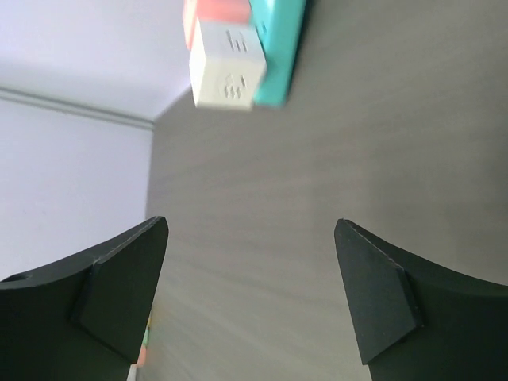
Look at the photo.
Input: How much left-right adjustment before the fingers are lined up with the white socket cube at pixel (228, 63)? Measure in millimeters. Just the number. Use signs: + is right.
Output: -22
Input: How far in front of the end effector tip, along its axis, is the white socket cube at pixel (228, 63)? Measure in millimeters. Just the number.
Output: 181
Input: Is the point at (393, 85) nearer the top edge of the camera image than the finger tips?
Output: yes
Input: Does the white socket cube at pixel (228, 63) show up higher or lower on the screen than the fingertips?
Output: higher
